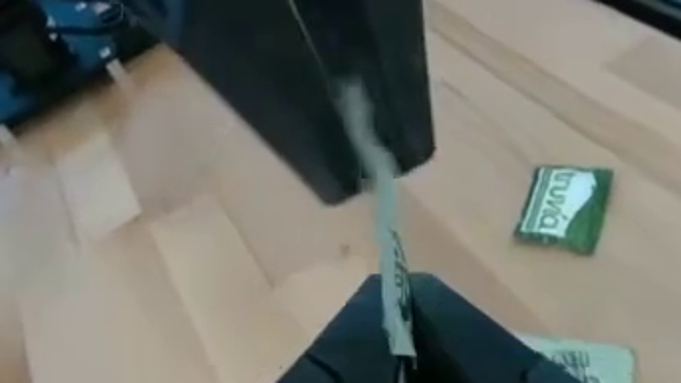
depth of the spot at pixel (628, 223) (inches): 12.4
the sachet at (394, 316) range from camera (inches): 3.3
sensor-to-spot at pixel (126, 179) distance (inches): 17.7
lens-to-spot at pixel (122, 110) distance (inches): 20.1
farther from lens, the spot at pixel (592, 235) or the spot at pixel (213, 66): spot at pixel (592, 235)
lens-to-spot at pixel (660, 112) distance (inches): 14.0
